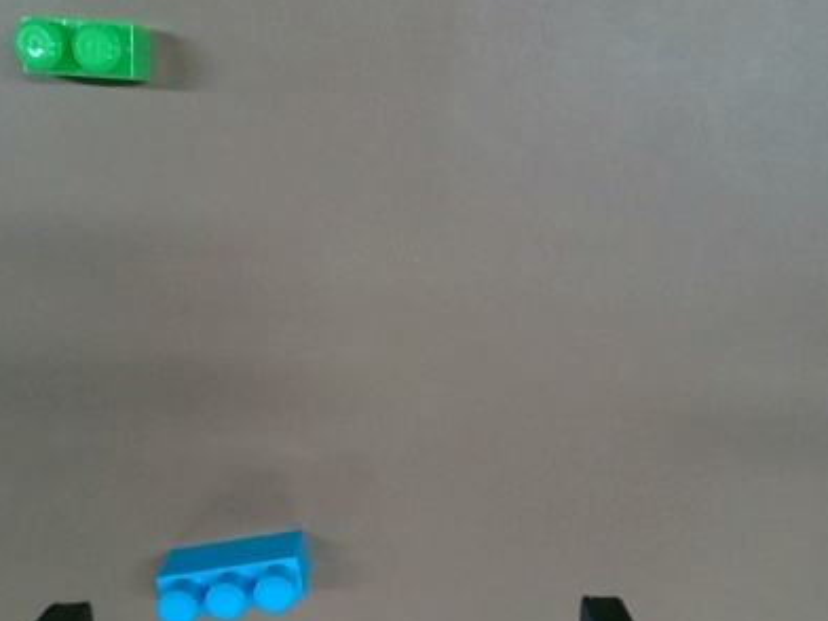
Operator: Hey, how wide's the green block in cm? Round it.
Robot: 3 cm
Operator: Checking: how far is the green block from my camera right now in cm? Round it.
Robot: 45 cm
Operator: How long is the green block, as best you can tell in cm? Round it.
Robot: 7 cm
